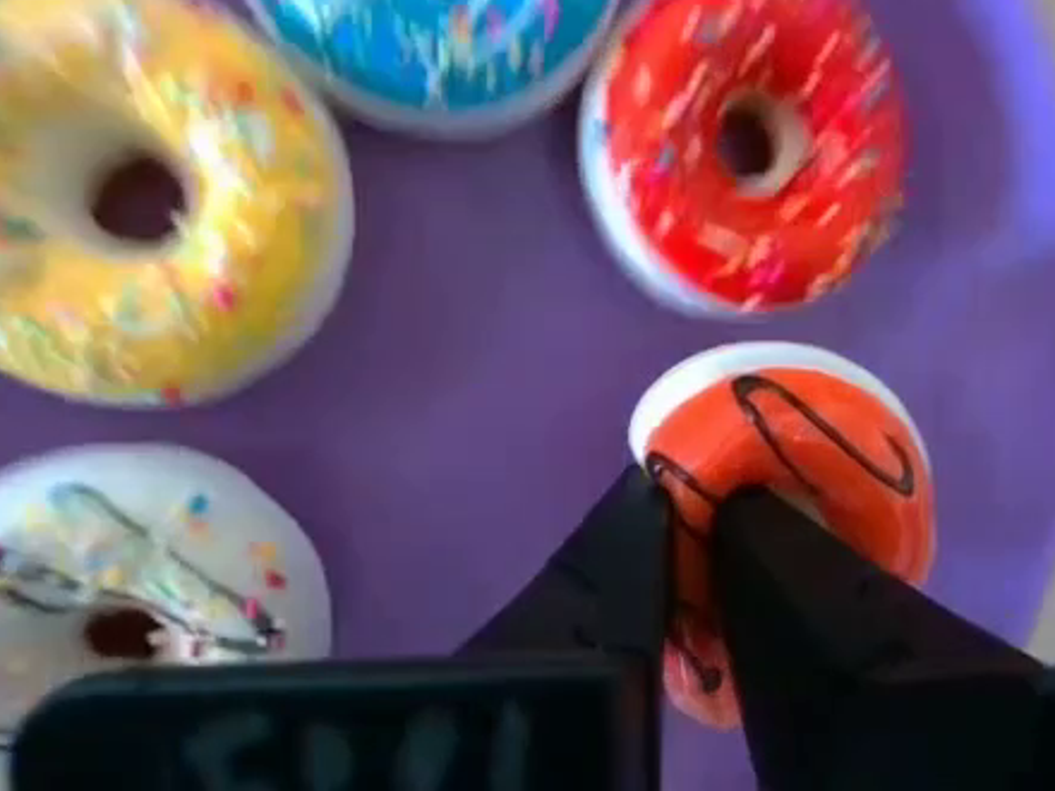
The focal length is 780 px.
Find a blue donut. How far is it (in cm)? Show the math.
Position in the image: (430, 15)
Edge pixels: (269, 33), (603, 33)
Apparent span = 603 - 269 = 334 px
Actual span ≈ 4.5 cm
Distance = focal length * actual span / apparent span = 780 * 4.5 / 334 = 10.5 cm
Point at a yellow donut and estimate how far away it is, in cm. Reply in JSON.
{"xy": [101, 192], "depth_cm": 10.2}
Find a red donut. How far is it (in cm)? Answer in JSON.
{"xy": [754, 142], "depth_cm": 12.5}
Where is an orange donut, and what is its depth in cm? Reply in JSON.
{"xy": [797, 485], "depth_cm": 10.0}
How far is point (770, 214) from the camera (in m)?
0.118
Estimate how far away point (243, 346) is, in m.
0.102
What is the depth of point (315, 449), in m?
0.119
